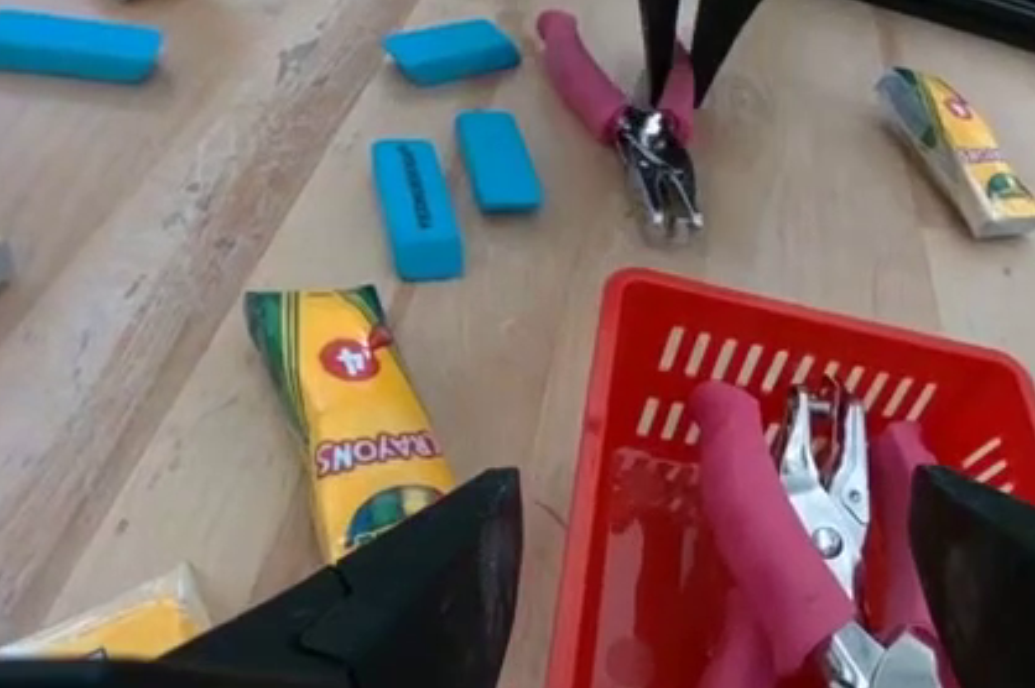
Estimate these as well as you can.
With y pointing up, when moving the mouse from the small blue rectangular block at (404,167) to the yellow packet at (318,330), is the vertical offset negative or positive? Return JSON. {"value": "negative"}
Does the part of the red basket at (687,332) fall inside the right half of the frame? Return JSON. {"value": "yes"}
